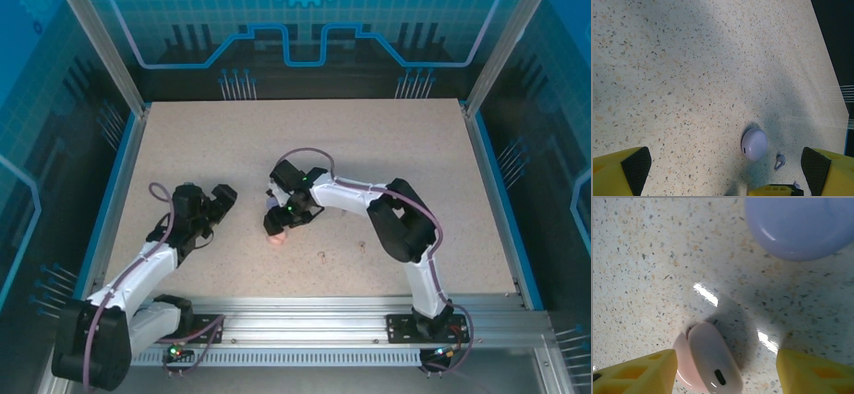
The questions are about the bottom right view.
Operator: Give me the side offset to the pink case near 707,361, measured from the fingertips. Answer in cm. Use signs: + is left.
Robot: +1.0
